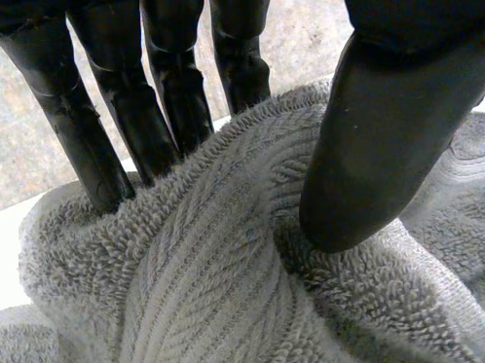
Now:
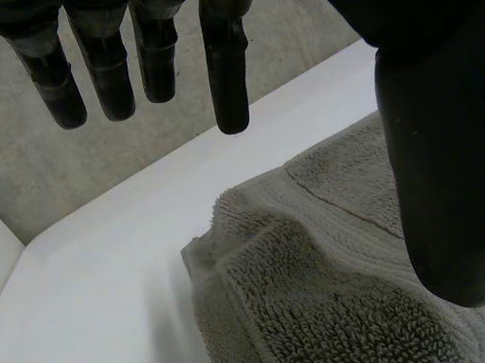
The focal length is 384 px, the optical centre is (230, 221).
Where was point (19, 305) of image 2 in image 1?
out of view
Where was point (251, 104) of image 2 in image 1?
hidden
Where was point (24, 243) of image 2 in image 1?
out of view
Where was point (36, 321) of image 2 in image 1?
out of view
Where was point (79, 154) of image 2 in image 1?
out of view
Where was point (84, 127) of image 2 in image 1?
out of view
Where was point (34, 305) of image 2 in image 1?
out of view
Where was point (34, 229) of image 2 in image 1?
out of view
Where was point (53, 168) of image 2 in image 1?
out of view
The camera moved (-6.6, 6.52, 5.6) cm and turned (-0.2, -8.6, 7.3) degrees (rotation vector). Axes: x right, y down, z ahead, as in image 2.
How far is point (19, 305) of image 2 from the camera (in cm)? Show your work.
Same point in image 1: out of view, so can't triangulate
Depth: about 40.3 cm
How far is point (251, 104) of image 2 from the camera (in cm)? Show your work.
Same point in image 1: hidden, so can't triangulate
Depth: about 63.4 cm
